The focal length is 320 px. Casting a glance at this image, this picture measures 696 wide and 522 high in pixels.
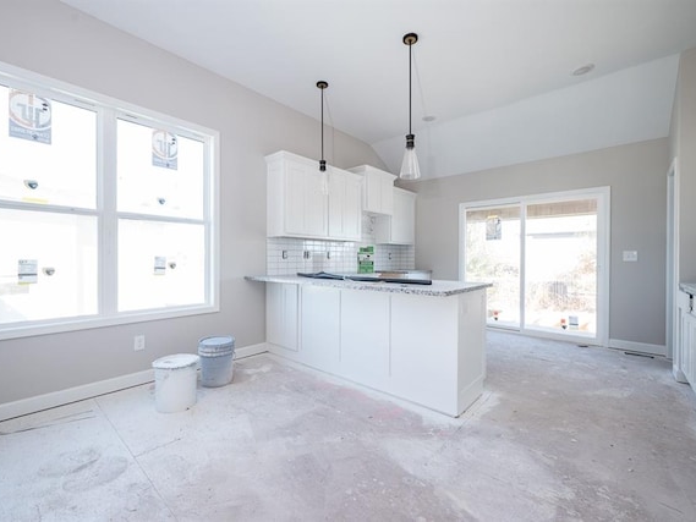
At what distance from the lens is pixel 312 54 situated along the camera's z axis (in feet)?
10.1

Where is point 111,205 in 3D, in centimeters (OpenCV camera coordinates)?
(-206, -48, 270)

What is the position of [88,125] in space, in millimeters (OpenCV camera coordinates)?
(-2208, -1155, 2624)

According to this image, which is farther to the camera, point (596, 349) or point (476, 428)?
point (596, 349)

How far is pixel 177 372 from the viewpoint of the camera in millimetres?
2357

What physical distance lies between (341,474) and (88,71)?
139 inches

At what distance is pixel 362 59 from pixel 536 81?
1936 millimetres

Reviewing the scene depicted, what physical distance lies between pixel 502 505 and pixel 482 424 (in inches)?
29.8

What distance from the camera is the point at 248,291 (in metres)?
3.73

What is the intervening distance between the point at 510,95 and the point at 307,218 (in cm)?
280

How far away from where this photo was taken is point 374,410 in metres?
2.45

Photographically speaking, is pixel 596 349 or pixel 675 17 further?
pixel 596 349

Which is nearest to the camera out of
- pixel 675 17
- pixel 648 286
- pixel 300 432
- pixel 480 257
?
pixel 300 432

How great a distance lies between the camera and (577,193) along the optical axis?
4.48m

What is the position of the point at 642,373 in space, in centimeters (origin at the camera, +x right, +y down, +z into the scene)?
(294, 113, 335)

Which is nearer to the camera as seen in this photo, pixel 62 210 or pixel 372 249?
pixel 62 210

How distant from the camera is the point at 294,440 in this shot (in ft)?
6.65

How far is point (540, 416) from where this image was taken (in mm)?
2424

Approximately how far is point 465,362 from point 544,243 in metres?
3.20

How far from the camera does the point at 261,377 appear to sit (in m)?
3.07

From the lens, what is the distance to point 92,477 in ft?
5.38

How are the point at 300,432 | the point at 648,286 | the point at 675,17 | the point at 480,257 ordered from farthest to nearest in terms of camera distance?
1. the point at 480,257
2. the point at 648,286
3. the point at 675,17
4. the point at 300,432

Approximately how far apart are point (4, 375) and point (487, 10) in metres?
4.53
